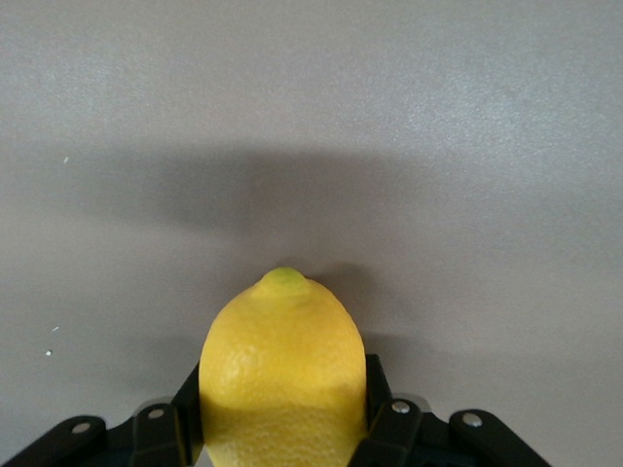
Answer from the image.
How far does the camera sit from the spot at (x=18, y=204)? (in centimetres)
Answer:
The camera is 17.0 centimetres from the spot at (x=18, y=204).
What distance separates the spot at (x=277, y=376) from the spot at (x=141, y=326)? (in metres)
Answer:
I'd say 0.095 metres.
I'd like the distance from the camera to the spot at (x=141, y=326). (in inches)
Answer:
Approximately 7.0 inches.
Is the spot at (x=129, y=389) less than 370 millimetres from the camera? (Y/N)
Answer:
Y
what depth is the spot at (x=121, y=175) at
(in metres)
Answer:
Approximately 0.161 metres.
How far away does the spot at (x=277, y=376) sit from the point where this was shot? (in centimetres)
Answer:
I'd say 11.3 centimetres.
